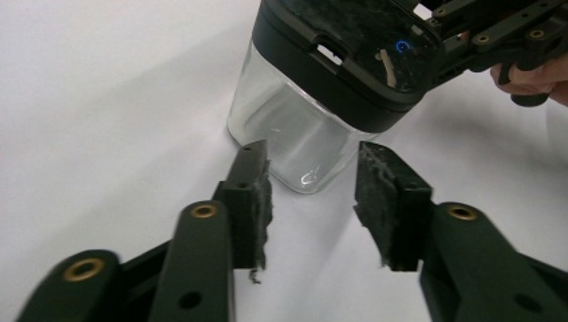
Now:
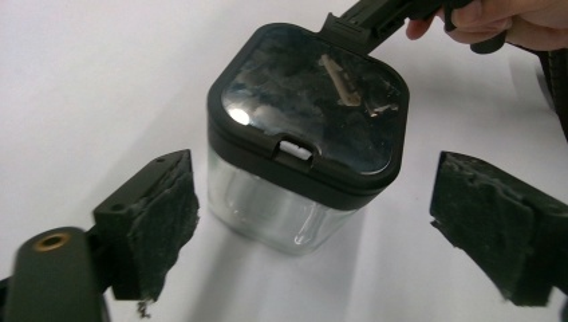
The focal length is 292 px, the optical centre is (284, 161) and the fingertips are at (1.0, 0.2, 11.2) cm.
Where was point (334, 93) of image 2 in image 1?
[376, 25]
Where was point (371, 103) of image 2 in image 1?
[411, 45]
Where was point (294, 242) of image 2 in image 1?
[300, 181]
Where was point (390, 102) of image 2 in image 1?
[426, 50]
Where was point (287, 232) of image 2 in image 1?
[296, 168]
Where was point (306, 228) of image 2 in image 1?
[316, 166]
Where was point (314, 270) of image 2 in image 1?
[312, 214]
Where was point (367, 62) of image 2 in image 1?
[413, 18]
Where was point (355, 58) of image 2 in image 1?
[402, 11]
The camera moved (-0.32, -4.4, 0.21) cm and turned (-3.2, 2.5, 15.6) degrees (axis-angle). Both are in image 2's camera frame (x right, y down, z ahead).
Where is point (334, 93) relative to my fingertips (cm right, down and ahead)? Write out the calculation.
In image 1: (376, 25)
Lens distortion: small
With the camera's turn undone = (376, 25) rotated by (3.2, -2.5, -15.6) degrees = (322, -12)
Parallax in y = -12 - 93 = -105 px
Pixels from centre = -12 - 161 = -173 px
Depth = (focal length * move down - pixels from centre * move ahead) / parallax = (292 * (-4.4) - (-173) * 0.21) / (-105) = (-1284.8 - (-36.33)) / (-105) = -1248.47 / (-105) = 11.9 cm
Right of the camera = (x - centre x) * depth / focal length = (334 - 284) * 11.9 / 292 = 2.0 cm
Down from the camera = (y - centre y) * depth / focal length = (93 - 161) * 11.9 / 292 = -2.8 cm
From the fingertips = (right, down, depth) - fingertips = (2.0, -2.8, 11.9) - (1.0, 0.2, 11.2) = (1.0, -3.0, 0.7) cm
Is that point where the fingertips would close? no
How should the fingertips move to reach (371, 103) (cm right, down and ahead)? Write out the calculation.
In image 1: (411, 45)
Lens distortion: small
With the camera's turn undone = (411, 45) rotated by (3.2, -2.5, -15.6) degrees = (361, -1)
Parallax in y = -1 - 103 = -104 px
Pixels from centre = -1 - 161 = -162 px
Depth = (focal length * move down - pixels from centre * move ahead) / parallax = (292 * (-4.4) - (-162) * 0.21) / (-104) = (-1284.8 - (-34.02)) / (-104) = -1250.78 / (-104) = 12.0 cm
Right of the camera = (x - centre x) * depth / focal length = (371 - 284) * 12.0 / 292 = 3.6 cm
Down from the camera = (y - centre y) * depth / focal length = (103 - 161) * 12.0 / 292 = -2.4 cm
From the fingertips = (right, down, depth) - fingertips = (3.6, -2.4, 12.0) - (1.0, 0.2, 11.2) = (2.6, -2.6, 0.8) cm
Is that point where the fingertips would close? no
